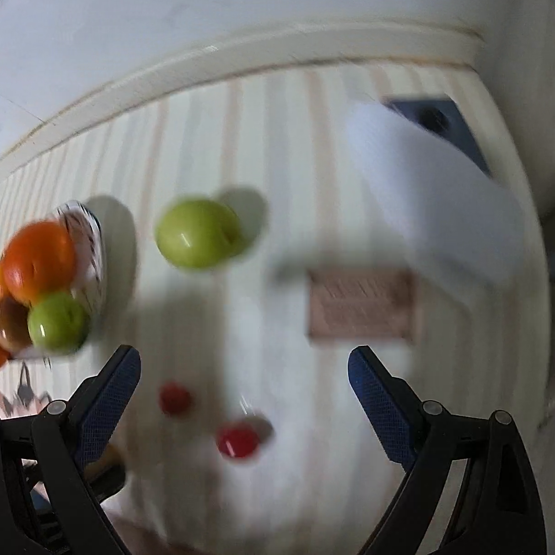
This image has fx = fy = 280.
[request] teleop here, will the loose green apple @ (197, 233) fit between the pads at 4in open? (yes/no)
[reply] Yes
